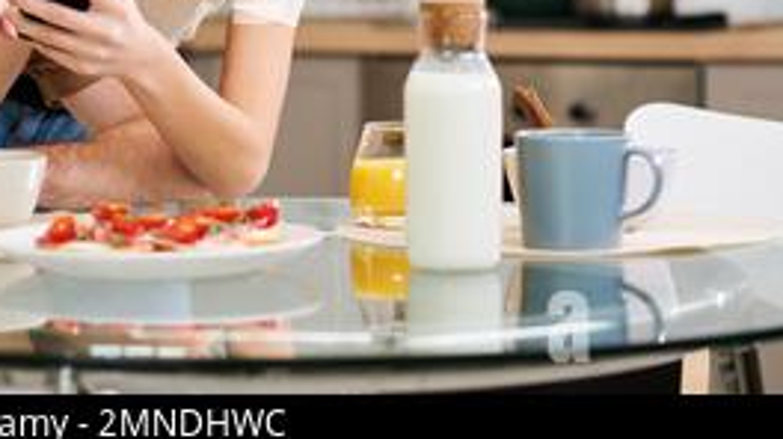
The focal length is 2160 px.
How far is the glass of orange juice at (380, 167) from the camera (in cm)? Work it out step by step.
Opposite edges: (377, 121), (377, 226)
Physical size ≈ 9.4 cm
Apparent size = 226 − 121 = 105 px
Distance = focal length × physical size ÷ apparent size = 2160 × 9.4 ÷ 105 = 193.4 cm
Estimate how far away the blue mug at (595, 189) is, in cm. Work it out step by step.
Opposite edges: (514, 184), (664, 184)
Physical size ≈ 12.2 cm
Apparent size = 664 − 514 = 150 px
Distance = focal length × physical size ÷ apparent size = 2160 × 12.2 ÷ 150 = 175.7 cm
